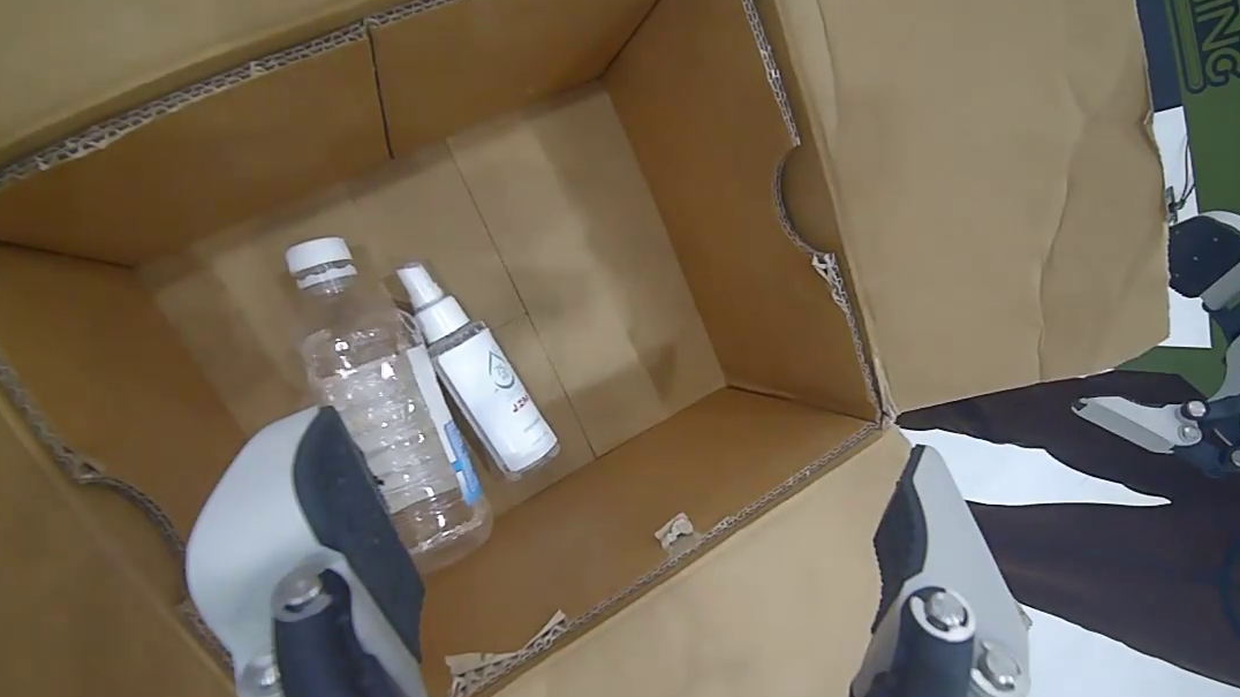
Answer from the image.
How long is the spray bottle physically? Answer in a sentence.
The span of the spray bottle along its longest direction is 138 millimetres.
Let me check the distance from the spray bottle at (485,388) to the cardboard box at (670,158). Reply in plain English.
Straight-line distance, the spray bottle to the cardboard box: 175 millimetres.
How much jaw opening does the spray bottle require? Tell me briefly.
Edge to edge, the spray bottle spans 38 millimetres.
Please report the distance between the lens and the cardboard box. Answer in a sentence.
The range from the camera to the cardboard box is 326 millimetres.
